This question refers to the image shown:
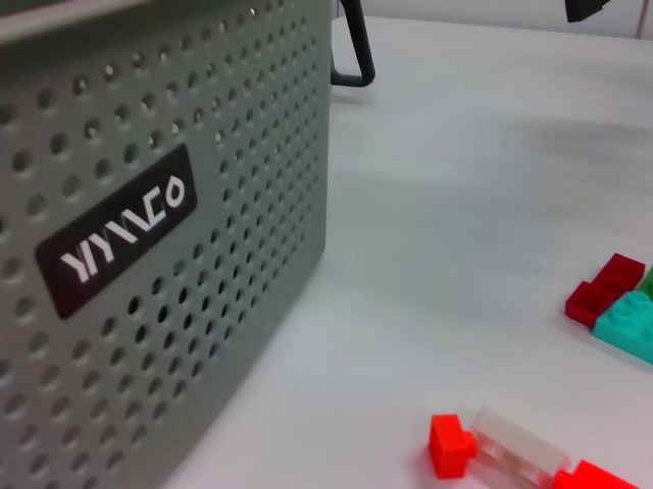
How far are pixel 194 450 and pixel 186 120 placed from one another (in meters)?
0.124

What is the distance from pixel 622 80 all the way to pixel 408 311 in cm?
43.0

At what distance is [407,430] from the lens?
239 mm

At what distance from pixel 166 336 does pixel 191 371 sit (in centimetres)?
2.3

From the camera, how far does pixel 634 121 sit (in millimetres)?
509

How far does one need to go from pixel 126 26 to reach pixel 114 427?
10.8 cm

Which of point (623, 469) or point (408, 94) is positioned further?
point (408, 94)

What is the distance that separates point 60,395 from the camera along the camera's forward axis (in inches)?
6.09

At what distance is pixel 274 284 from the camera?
0.261 meters

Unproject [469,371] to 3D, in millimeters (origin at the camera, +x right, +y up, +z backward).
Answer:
(64, -52, -266)

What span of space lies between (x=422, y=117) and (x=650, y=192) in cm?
18.9

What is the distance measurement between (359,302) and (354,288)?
11 mm

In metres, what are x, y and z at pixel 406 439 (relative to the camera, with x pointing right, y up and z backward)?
(0.032, -0.072, -0.235)

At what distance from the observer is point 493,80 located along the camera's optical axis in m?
0.605

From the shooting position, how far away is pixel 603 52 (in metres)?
0.682

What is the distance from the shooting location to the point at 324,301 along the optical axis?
12.15 inches

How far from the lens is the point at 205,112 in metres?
0.185

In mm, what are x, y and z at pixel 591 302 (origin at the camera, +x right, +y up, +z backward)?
(125, -25, -289)

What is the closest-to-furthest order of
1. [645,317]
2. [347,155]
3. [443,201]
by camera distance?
[645,317] → [443,201] → [347,155]

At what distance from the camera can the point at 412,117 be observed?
52.4 centimetres

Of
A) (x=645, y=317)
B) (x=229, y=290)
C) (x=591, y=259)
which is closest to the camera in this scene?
(x=229, y=290)

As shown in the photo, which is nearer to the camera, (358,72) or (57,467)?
(57,467)

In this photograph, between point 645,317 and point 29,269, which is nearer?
point 29,269
